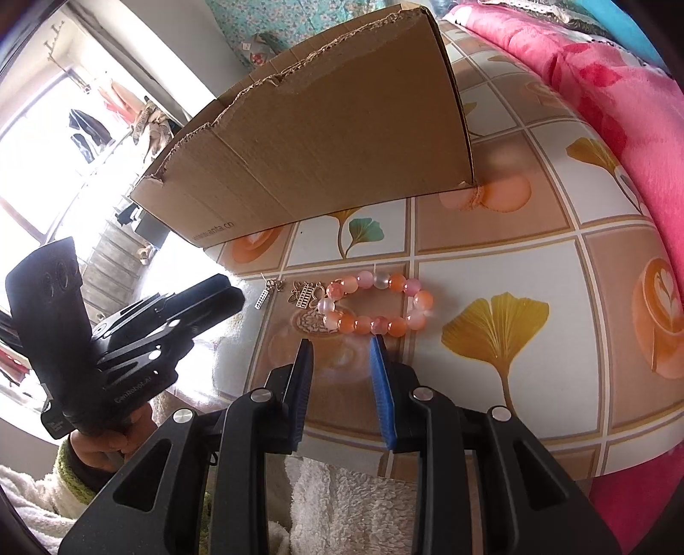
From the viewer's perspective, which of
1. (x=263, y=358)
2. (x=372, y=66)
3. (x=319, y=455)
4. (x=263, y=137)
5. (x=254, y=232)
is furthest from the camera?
(x=254, y=232)

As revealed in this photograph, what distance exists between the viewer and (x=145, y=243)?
202.4 centimetres

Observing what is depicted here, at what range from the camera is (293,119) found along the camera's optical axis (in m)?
0.125

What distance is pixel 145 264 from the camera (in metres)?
1.933

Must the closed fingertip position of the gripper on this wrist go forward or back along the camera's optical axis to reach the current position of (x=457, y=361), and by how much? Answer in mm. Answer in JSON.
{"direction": "back", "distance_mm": 21}

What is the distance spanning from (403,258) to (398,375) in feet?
0.253

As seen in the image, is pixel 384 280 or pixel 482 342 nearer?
pixel 482 342

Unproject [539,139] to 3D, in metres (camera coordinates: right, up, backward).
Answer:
(0.141, 0.101, -0.124)

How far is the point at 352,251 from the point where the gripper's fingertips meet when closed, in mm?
71

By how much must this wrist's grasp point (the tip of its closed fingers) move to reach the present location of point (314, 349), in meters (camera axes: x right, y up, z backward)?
(-0.015, -0.002, -0.020)

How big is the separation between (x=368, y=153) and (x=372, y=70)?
0.054 metres

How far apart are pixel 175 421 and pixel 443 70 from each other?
17.5cm

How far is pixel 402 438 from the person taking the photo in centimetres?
6.7

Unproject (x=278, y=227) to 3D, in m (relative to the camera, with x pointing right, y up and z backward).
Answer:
(-0.052, 0.048, -0.222)

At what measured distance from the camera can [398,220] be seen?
16.3cm

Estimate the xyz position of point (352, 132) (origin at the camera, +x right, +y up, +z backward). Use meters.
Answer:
(0.008, 0.084, -0.129)

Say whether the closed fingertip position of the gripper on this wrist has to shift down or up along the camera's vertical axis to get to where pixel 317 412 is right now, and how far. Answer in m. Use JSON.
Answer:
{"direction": "down", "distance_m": 0.033}

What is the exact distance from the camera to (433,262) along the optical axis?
13.8 centimetres

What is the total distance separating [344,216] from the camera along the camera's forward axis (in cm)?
18.9

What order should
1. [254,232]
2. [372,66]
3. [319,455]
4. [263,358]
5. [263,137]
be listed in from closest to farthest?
[372,66]
[319,455]
[263,137]
[263,358]
[254,232]

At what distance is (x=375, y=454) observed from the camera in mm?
105

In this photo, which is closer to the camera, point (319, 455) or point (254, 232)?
point (319, 455)

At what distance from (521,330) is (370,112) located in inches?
5.14

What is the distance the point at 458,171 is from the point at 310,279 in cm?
11.9

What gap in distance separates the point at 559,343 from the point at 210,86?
1.953 metres

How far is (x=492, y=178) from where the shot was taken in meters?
0.138

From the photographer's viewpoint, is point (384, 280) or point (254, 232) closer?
point (384, 280)
